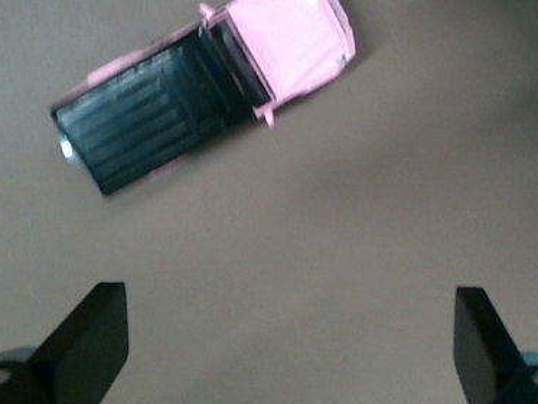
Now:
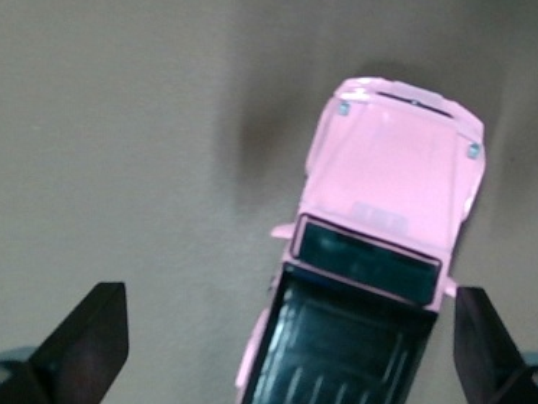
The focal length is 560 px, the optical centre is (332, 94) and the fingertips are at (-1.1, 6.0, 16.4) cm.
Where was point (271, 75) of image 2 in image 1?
out of view
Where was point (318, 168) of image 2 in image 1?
out of view
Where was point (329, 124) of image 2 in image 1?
out of view
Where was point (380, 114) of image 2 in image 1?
out of view
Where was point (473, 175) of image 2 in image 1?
[329, 71]
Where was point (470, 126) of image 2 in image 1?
[349, 47]
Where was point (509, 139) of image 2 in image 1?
[359, 78]
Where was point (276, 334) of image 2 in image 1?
[161, 54]
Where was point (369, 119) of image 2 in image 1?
out of view
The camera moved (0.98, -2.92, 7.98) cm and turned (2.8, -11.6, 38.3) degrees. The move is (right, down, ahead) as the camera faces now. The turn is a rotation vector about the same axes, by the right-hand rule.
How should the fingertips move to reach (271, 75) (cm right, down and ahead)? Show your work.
Same point in image 1: out of view, so can't triangulate
Depth by eye ≈ 17.5 cm
Right of the camera = (x − centre x) × depth / focal length = (271 − 332) × 17.5 / 560 = -1.9 cm
Down from the camera = (y − centre y) × depth / focal length = (75 − 94) × 17.5 / 560 = -0.6 cm
Offset = (right, down, depth) − fingertips = (-1.9, -0.6, 17.5) − (-1.1, 6.0, 16.4) = (-0.8, -6.6, 1.1) cm
Would closing now pinch that exact spot? no
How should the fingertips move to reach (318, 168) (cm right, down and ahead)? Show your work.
Same point in image 1: out of view, so can't triangulate
Depth by eye ≈ 14.5 cm
Right of the camera = (x − centre x) × depth / focal length = (318 − 332) × 14.5 / 560 = -0.4 cm
Down from the camera = (y − centre y) × depth / focal length = (168 − 94) × 14.5 / 560 = 1.9 cm
Offset = (right, down, depth) − fingertips = (-0.4, 1.9, 14.5) − (-1.1, 6.0, 16.4) = (0.7, -4.1, -1.9) cm
Would closing now pinch that exact spot? no
